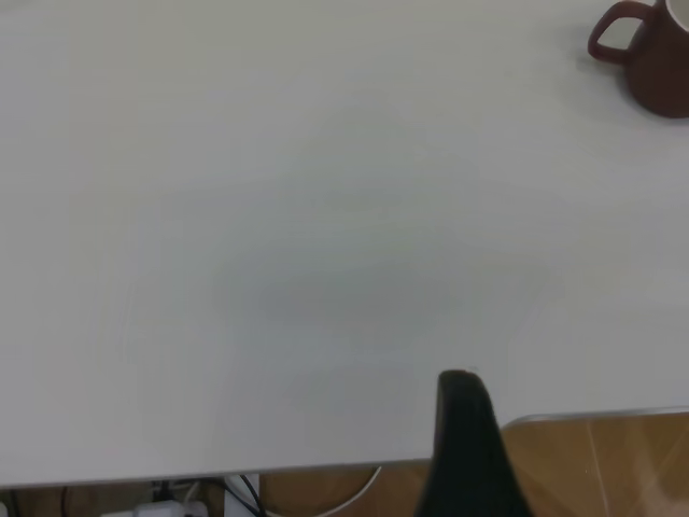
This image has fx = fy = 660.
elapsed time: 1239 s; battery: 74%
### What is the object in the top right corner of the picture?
A dark reddish-brown mug

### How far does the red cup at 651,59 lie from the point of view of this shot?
The camera is 20.1 inches from the red cup at 651,59.

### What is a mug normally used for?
Drinking hot drinks

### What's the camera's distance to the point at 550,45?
23.0 inches or so.

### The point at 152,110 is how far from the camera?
About 22.0 inches.

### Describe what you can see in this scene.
A mostly empty white tabletop fills the view, with part of a dark reddish-brown mug near one corner. Below the table's edge there are some cables and a brown floor. A blurry dark gripper finger reaches in from the bottom of the picture.

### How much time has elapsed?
1239 s

